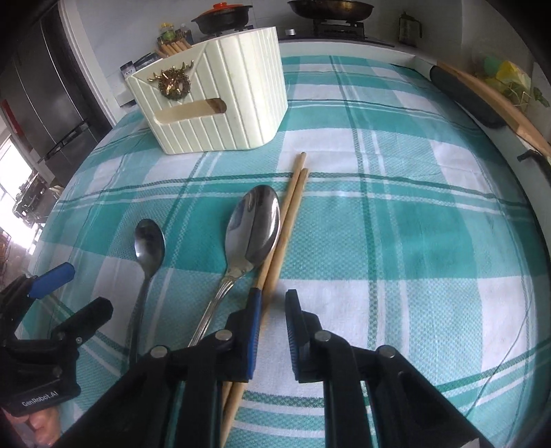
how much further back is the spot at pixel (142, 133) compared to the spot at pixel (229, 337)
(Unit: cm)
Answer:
24.5 centimeters
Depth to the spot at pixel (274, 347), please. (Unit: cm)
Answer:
11.6 centimeters
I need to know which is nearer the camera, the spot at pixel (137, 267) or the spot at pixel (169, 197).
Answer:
the spot at pixel (137, 267)
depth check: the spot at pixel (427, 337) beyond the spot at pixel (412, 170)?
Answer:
no
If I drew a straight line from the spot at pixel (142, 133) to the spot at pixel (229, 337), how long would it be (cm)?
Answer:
42.0 centimeters
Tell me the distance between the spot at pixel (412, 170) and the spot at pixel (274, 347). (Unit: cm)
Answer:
20.0 centimeters
